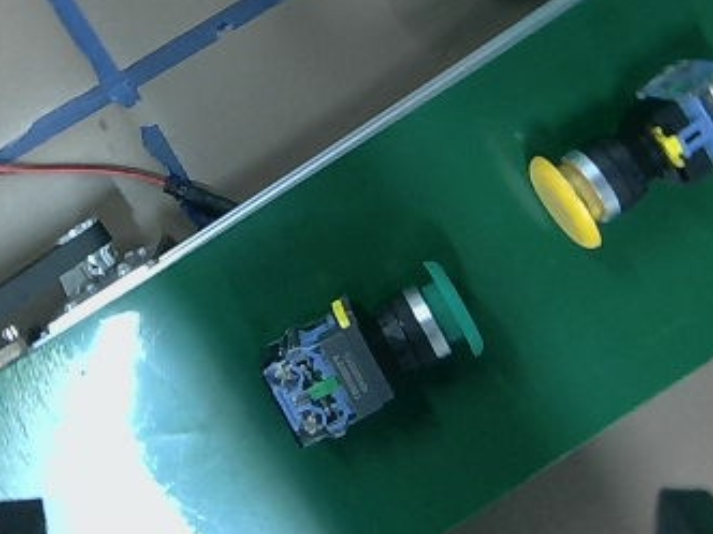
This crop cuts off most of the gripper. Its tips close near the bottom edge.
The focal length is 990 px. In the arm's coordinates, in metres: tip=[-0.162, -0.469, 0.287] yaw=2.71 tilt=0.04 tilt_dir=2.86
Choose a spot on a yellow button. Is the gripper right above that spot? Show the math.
Yellow button: pixel (557, 198)
Where the gripper would land: (275, 255)
Offset right in the image ≈ 0.103 m
Offset up in the image ≈ 0.022 m
Image right, in the arm's axes = (cos(yaw), sin(yaw)) = (cos(2.71), sin(2.71)) = (-0.908, 0.418)
Image up, in the arm's axes = (-sin(yaw), cos(yaw)) = (-0.418, -0.908)
Move = offset right * image right + offset up * image up = 0.103 * (-0.908, 0.418) + 0.022 * (-0.418, -0.908) = (-0.103, 0.023) m
New position = tip + move = (-0.162, -0.469) + (-0.103, 0.023) = (-0.265, -0.446) m
Distance to move = sqrt((-0.103)^2 + 0.023^2) = 0.106 m
Lined up (within 0.02 m)? 0.106 >= 0.02, so no
